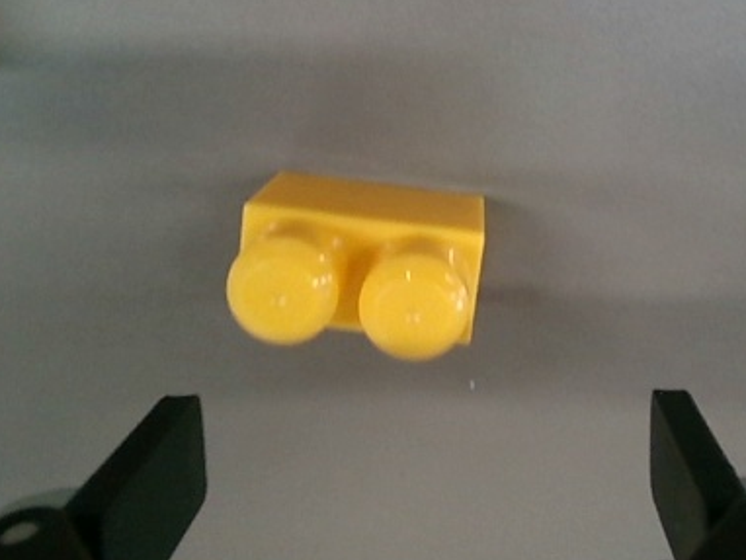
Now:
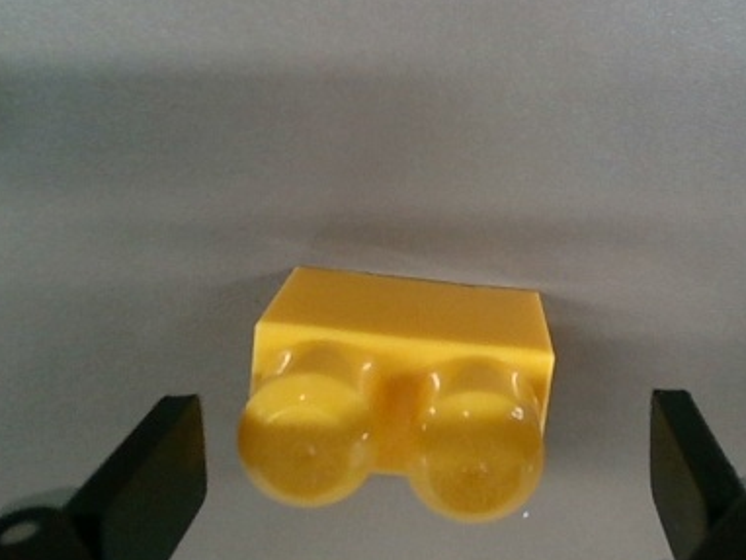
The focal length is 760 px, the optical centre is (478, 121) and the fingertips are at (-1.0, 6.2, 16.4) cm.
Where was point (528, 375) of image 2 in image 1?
[462, 249]
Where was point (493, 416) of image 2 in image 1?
[430, 276]
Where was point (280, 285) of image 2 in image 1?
[266, 182]
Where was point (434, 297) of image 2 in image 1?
[393, 194]
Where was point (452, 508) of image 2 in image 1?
[394, 344]
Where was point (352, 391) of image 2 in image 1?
[318, 253]
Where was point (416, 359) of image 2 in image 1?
[372, 235]
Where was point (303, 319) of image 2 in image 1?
[283, 203]
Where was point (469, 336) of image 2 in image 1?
[417, 219]
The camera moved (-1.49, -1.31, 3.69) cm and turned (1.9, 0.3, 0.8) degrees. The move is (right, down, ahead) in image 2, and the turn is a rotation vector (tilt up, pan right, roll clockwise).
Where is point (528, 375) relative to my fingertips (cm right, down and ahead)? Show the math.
Same point in image 1: (462, 249)
Lens distortion: small
Without the rotation = (462, 249) rotated by (-1.9, -0.3, -0.8) degrees = (460, 275)
Shift in y = 275 − 375 = -100 px
Pixels from centre = 275 − 121 = 154 px
Depth = (focal length × move down − pixels from centre × move ahead) / shift = (760 × (-1.31) − 154 × 3.69) / (-100) = (-995.6 − 568.26) / (-100) = -1563.86 / (-100) = 15.6 cm
Right of the camera = (x − centre x) × depth / focal length = (528 − 478) × 15.6 / 760 = 1.0 cm
Down from the camera = (y − centre y) × depth / focal length = (375 − 121) × 15.6 / 760 = 5.2 cm
Offset = (right, down, depth) − fingertips = (1.0, 5.2, 15.6) − (-1.0, 6.2, 16.4) = (2.0, -1.0, -0.8) cm
Would closing now pinch that exact spot? maybe
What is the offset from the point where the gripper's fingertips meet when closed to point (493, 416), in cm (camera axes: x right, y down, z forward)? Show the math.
Same point in image 1: (430, 276)
Lens distortion: small
Without the rotation = (430, 276) rotated by (-1.9, -0.3, -0.8) degrees = (428, 303)
Shift in y = 303 − 416 = -113 px
Pixels from centre = 303 − 121 = 182 px
Depth = (focal length × move down − pixels from centre × move ahead) / shift = (760 × (-1.31) − 182 × 3.69) / (-113) = (-995.6 − 671.58) / (-113) = -1667.18 / (-113) = 14.8 cm
Right of the camera = (x − centre x) × depth / focal length = (493 − 478) × 14.8 / 760 = 0.3 cm
Down from the camera = (y − centre y) × depth / focal length = (416 − 121) × 14.8 / 760 = 5.7 cm
Offset = (right, down, depth) − fingertips = (0.3, 5.7, 14.8) − (-1.0, 6.2, 16.4) = (1.3, -0.5, -1.6) cm
Would closing now pinch that exact spot? yes
